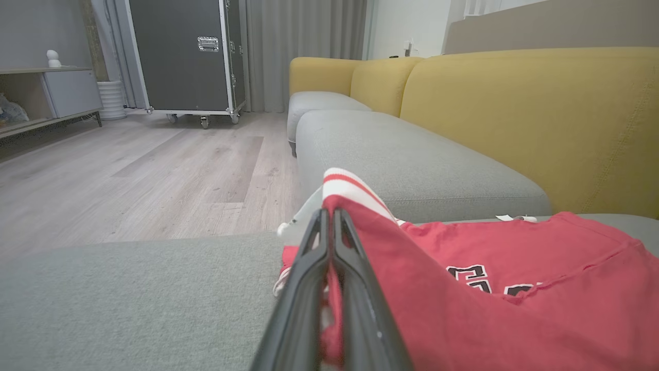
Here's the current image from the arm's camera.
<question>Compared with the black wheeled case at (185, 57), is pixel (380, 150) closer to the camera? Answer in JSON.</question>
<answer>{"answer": true}</answer>
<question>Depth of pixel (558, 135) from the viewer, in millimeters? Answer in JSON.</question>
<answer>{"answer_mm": 611}</answer>
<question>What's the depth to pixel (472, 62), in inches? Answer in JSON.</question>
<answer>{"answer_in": 37.4}</answer>
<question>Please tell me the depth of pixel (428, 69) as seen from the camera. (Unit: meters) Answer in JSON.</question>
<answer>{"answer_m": 1.233}</answer>
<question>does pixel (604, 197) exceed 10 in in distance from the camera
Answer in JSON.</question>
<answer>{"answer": true}</answer>
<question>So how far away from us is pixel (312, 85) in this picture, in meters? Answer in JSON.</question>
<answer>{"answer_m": 2.485}</answer>
